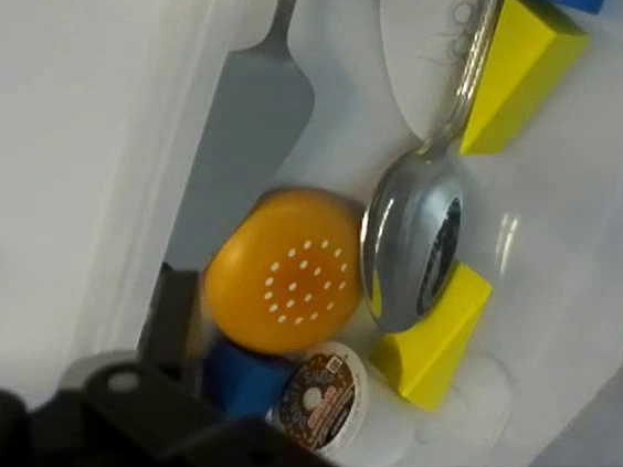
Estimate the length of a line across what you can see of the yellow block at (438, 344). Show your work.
Actual span ≈ 6.2 cm
Opposite edges: (392, 389), (489, 296)
Apparent span = √((489 − 392)² + (389 − 296)²) = 134 px
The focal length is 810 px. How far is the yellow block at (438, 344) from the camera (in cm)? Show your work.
Depth = focal length × actual span ÷ apparent span = 810 × 6.2 ÷ 134 = 37.5 cm
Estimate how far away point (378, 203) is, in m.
0.338
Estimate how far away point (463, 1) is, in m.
0.319
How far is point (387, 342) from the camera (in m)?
0.376
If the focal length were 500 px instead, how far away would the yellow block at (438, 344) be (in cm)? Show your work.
Depth = focal length × actual span ÷ apparent span = 500 × 6.2 ÷ 134 = 23.1 cm
